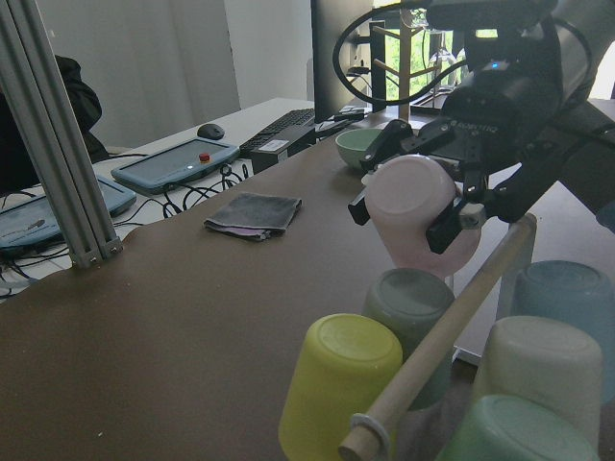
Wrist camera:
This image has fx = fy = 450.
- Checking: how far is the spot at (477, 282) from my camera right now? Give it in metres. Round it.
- 0.29 metres
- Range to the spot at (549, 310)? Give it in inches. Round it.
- 13 inches
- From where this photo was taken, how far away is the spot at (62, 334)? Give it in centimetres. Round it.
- 48 centimetres
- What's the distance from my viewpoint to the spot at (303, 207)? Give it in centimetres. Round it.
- 78 centimetres
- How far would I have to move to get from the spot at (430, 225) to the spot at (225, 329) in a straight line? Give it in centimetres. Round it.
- 27 centimetres
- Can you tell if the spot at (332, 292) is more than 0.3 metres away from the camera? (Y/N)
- Y
